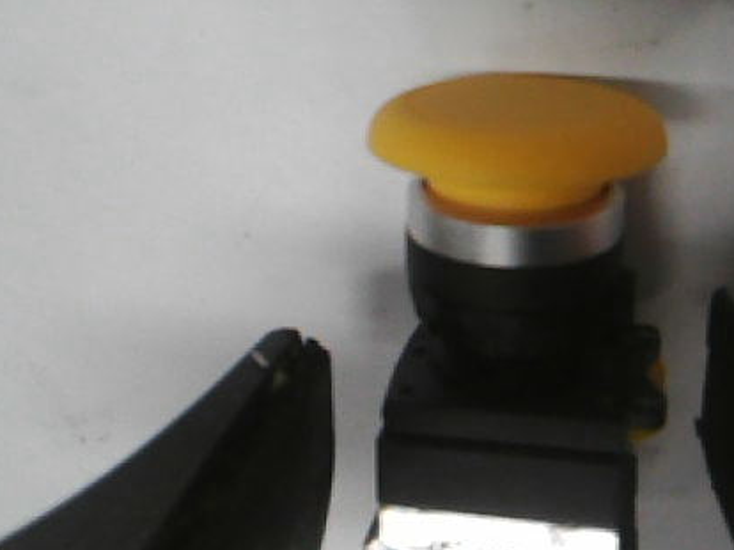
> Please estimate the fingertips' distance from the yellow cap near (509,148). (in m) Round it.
Around 0.03m to the yellow cap near (509,148).
